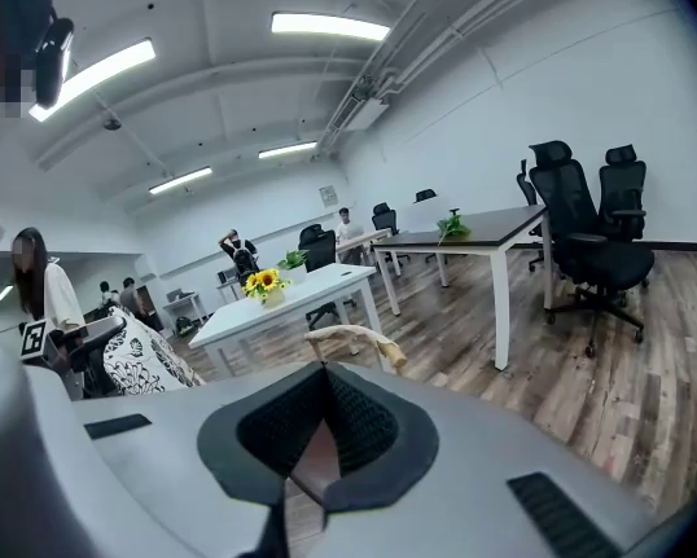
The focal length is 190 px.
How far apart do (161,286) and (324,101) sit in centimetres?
546.1

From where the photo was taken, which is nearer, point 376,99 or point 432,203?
point 432,203

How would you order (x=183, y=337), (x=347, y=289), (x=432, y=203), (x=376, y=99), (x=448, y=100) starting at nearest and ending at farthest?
(x=347, y=289), (x=432, y=203), (x=448, y=100), (x=376, y=99), (x=183, y=337)

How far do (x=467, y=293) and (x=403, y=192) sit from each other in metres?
2.594

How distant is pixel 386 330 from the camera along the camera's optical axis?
174.1 cm

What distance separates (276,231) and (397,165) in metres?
3.128

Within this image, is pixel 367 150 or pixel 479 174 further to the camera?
pixel 367 150

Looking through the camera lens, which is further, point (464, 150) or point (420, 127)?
point (420, 127)

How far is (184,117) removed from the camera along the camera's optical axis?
1755mm

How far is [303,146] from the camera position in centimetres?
329.7

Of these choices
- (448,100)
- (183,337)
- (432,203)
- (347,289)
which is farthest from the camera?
(183,337)

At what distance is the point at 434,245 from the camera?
1.063 meters

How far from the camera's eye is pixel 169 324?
12.041ft

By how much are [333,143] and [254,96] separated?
7.370ft

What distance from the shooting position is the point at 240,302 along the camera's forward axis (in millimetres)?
1151

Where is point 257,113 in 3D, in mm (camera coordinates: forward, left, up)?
(2486, 1504, 2850)

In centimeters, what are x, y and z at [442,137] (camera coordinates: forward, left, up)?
(245.6, -148.0, 209.6)

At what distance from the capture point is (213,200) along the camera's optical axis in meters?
3.764

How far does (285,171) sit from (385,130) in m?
2.604

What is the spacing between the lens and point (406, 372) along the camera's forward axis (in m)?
1.216

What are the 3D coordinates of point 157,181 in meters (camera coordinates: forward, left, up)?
(2.461, 3.610, 1.830)

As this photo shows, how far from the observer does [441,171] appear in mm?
2795

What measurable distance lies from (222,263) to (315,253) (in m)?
3.526
